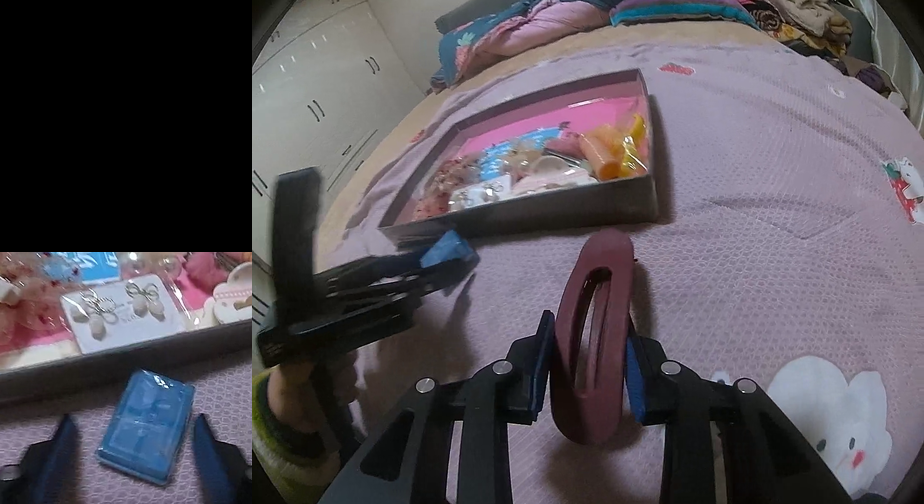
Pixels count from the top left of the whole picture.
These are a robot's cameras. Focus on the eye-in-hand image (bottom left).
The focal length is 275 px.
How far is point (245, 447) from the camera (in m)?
0.130
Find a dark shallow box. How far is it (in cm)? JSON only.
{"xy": [88, 381], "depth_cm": 12.3}
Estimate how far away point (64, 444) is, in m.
0.102
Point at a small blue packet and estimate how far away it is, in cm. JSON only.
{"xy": [145, 427], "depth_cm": 10.7}
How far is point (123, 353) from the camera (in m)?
0.111
